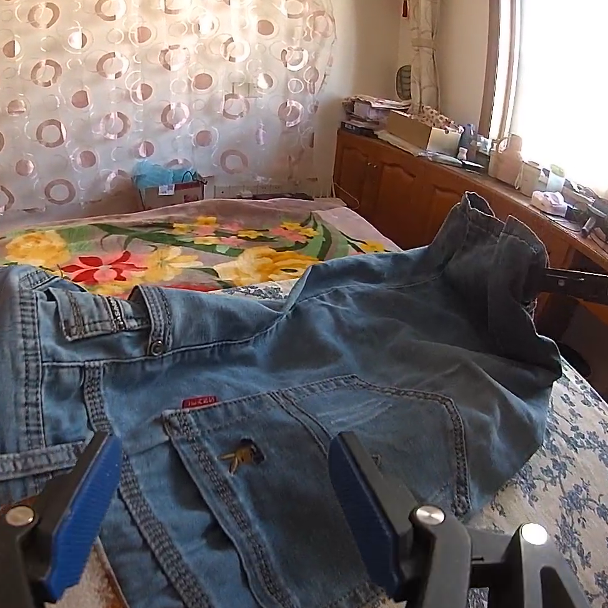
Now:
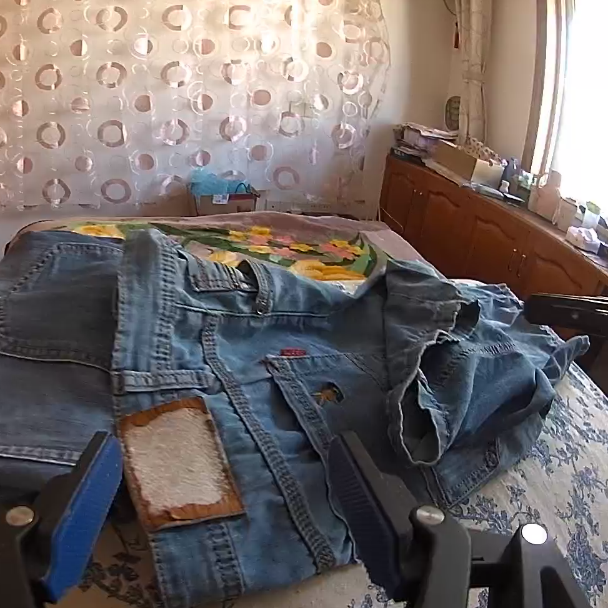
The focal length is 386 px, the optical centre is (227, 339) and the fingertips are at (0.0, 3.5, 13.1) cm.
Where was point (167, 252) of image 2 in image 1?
[26, 298]
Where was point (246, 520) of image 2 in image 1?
out of view
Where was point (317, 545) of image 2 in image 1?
out of view
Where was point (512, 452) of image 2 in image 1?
[484, 490]
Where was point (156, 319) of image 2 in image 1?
[19, 386]
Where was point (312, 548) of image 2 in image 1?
out of view
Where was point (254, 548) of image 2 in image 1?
out of view
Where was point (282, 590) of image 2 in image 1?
out of view
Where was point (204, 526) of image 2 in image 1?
out of view
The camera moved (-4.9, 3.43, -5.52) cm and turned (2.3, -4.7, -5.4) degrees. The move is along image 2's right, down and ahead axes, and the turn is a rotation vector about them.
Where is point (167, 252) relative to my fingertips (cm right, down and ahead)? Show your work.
Same point in image 1: (26, 298)
Lens distortion: too large to triangulate
Estimated depth ~ 24.7 cm
Right of the camera ~ -4.0 cm
Down from the camera ~ -5.8 cm
From the fingertips = (right, down, depth) - fingertips = (-4.0, -5.8, 24.7) - (0.0, 3.5, 13.1) = (-4.0, -9.3, 11.6) cm
Would the fingertips close on that exact spot? no
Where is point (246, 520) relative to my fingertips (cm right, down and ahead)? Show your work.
Same point in image 1: out of view, so can't triangulate
Estimated depth ~ 17.7 cm
Right of the camera ~ 1.0 cm
Down from the camera ~ 9.0 cm
From the fingertips = (right, down, depth) - fingertips = (1.0, 9.0, 17.7) - (0.0, 3.5, 13.1) = (1.0, 5.5, 4.6) cm
Would the fingertips close on that exact spot? no
